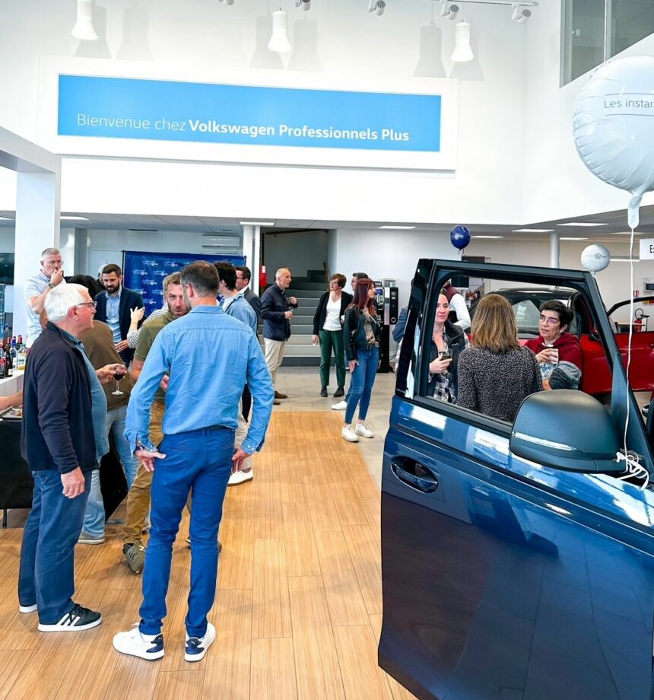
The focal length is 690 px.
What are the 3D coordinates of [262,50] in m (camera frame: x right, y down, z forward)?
(-0.89, -4.17, 9.68)

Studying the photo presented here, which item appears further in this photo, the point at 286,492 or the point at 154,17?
the point at 154,17

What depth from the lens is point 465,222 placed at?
33.2 ft

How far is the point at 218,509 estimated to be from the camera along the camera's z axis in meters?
2.54

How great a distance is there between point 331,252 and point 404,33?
425cm

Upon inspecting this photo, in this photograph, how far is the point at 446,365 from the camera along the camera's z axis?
290cm

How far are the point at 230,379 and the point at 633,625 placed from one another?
1.63 m

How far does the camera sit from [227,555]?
11.8ft

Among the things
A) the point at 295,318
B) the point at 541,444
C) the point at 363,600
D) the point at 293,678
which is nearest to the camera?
the point at 541,444

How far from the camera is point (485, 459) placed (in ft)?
5.07

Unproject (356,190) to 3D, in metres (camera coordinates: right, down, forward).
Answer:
(0.42, -2.28, 9.92)

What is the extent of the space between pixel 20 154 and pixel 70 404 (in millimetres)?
2967

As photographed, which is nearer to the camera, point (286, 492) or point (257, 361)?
point (257, 361)

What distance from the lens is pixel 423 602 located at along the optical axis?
1.71 metres

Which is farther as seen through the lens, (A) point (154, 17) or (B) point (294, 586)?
(A) point (154, 17)

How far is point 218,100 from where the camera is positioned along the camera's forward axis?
31.4 ft

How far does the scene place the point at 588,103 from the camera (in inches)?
89.9

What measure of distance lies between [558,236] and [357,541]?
9015mm

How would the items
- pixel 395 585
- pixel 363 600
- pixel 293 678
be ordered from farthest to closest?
pixel 363 600, pixel 293 678, pixel 395 585

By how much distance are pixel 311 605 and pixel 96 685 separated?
97 centimetres

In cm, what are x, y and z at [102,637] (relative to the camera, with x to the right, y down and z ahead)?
(-89, 113, 276)

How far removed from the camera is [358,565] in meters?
3.50

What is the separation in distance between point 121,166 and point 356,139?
10.7ft
